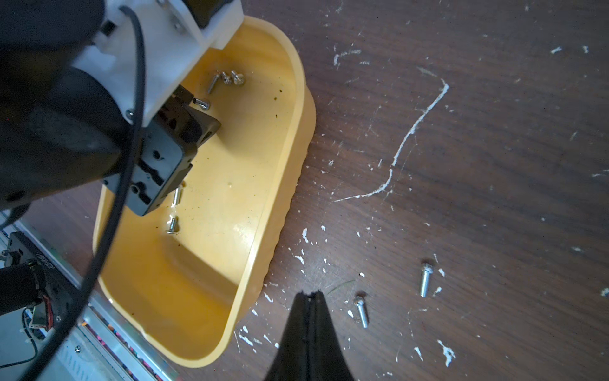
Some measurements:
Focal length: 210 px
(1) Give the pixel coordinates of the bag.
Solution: I can't see the bag here.
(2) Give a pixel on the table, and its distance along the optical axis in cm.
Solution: (461,132), 15.7 cm
